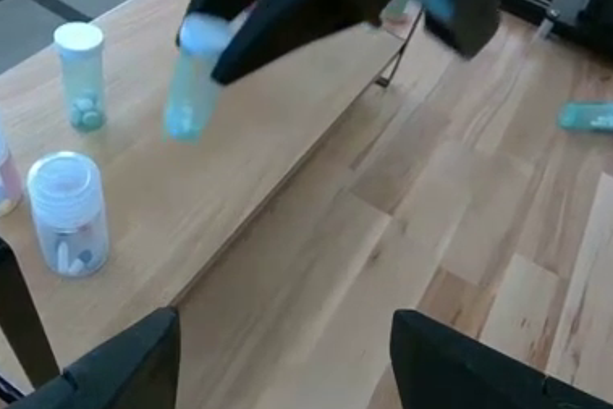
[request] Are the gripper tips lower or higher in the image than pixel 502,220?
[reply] lower
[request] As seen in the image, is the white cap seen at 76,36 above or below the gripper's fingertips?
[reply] above
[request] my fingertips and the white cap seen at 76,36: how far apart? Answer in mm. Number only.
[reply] 241
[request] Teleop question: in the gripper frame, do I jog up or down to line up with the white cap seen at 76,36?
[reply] up
